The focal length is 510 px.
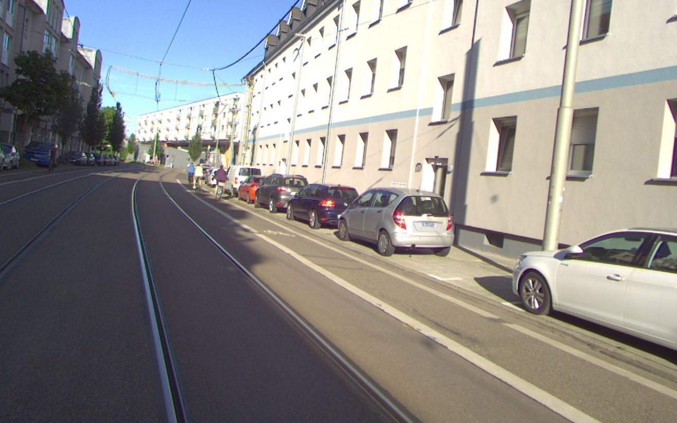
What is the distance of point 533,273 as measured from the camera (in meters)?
7.62

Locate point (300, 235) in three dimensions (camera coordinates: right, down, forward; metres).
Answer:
(-1.10, 0.66, 14.78)

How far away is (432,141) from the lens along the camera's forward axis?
17.2 meters

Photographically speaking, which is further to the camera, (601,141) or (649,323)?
(601,141)

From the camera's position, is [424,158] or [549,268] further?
[424,158]

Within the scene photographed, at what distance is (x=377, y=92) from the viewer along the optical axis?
2115 centimetres

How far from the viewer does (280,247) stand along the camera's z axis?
36.3 feet

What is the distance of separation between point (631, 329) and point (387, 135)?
1480 centimetres

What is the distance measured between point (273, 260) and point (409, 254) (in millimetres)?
4513

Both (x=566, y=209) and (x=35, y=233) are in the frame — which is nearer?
(x=35, y=233)

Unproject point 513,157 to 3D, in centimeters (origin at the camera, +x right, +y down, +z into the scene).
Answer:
(485, -145, 1408)

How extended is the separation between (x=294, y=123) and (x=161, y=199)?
45.5ft

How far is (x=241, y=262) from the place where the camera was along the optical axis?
28.1 ft

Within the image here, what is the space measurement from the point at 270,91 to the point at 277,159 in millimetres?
7469

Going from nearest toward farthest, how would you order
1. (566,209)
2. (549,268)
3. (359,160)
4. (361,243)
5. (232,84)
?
(549,268) → (566,209) → (361,243) → (359,160) → (232,84)

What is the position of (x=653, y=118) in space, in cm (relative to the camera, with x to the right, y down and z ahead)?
(615, -176, 990)

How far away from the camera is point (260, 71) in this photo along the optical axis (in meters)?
45.7

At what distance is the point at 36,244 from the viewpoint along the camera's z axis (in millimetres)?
7817

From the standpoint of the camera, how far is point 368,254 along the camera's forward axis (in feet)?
40.6

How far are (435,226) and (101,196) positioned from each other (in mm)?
12315

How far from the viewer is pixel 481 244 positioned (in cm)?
1454

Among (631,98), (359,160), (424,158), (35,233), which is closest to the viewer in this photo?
(35,233)

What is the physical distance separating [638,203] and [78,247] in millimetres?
10283
